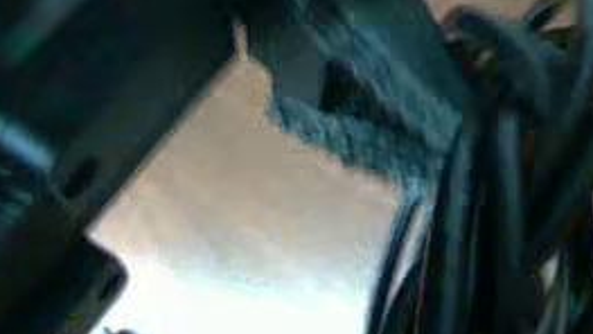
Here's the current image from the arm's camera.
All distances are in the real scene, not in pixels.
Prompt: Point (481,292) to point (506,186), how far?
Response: They're about 15mm apart.

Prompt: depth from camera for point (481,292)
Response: I'd say 98mm.

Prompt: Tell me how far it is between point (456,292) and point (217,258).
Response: Roughly 474mm.

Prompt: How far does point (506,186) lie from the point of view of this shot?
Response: Around 100mm.

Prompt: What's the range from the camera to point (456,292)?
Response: Around 95mm.

